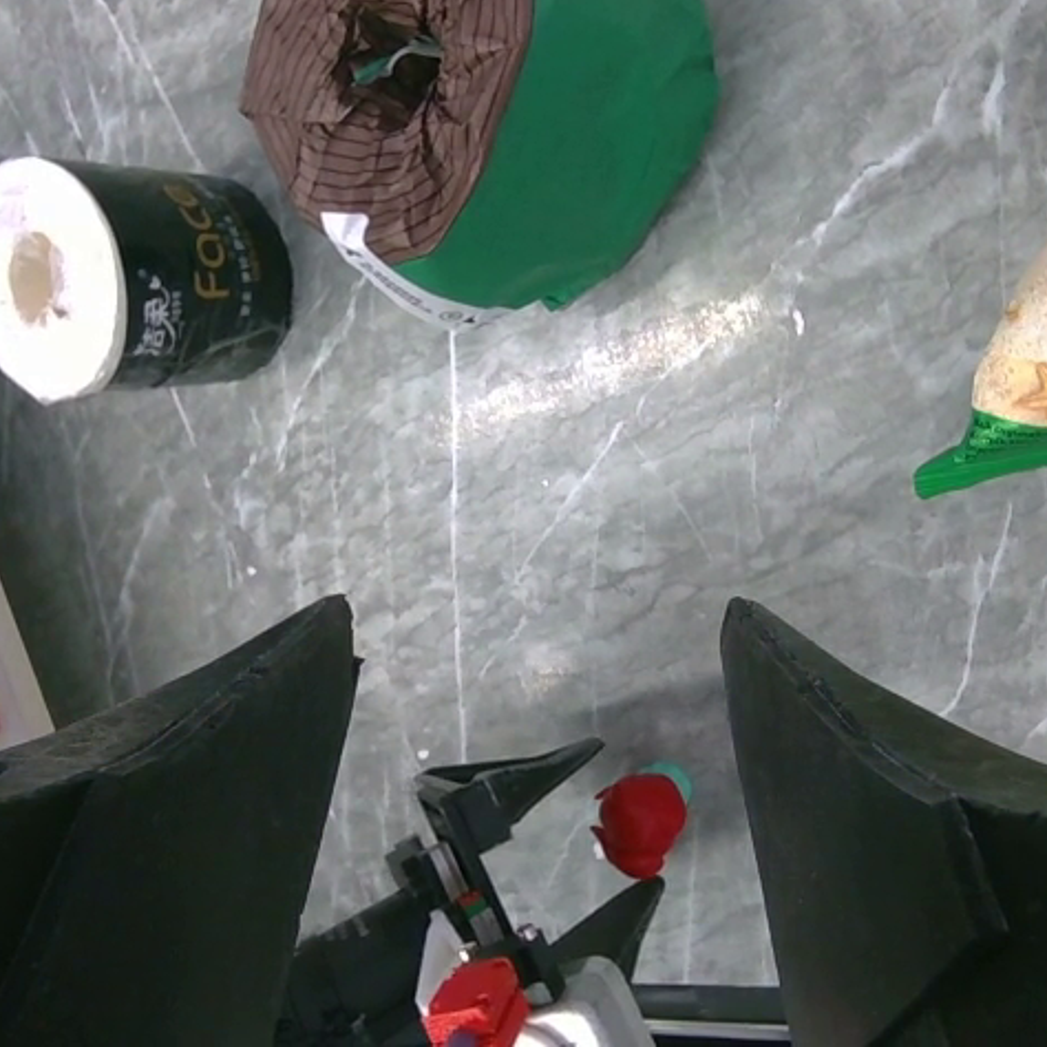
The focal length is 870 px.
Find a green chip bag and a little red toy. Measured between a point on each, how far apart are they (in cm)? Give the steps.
Green chip bag: at (489, 142), depth ≈ 23.4 cm
Little red toy: at (646, 805), depth ≈ 35.6 cm
Gap across the image ≈ 22.7 cm
Depth gap = 35.6 - 23.4 = 12.2 cm
Straight-line distance = √(gap across the image² + depth gap²) = √(22.7² + 12.2²) = 25.8 cm
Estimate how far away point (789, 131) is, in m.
0.311
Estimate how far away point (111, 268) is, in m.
0.341
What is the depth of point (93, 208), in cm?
33.9
